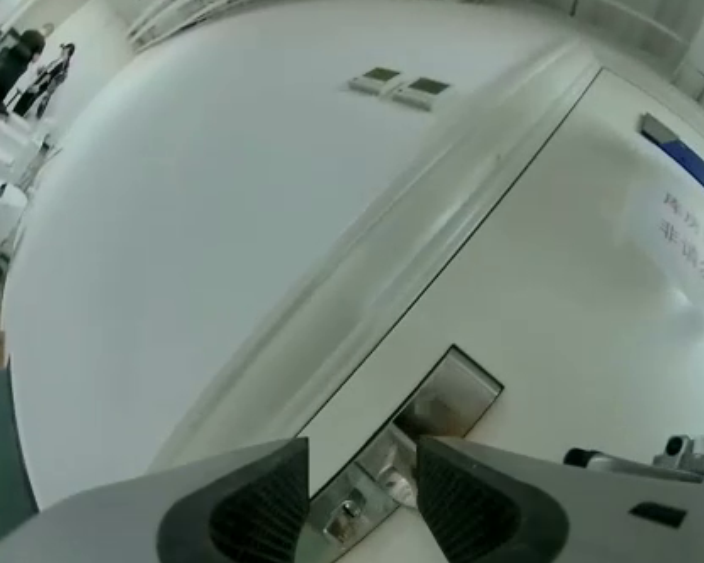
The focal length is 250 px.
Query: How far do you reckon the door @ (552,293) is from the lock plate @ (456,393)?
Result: 16.0 cm
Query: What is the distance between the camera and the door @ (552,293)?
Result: 24.2 cm
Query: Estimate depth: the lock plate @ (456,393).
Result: 22.3 cm
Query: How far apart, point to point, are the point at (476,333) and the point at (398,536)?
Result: 23.1 cm
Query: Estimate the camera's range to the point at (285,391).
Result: 25.6 cm
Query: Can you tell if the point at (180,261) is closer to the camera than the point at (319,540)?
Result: no
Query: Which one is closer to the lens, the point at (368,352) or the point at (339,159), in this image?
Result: the point at (368,352)
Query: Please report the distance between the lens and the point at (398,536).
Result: 18.2 cm
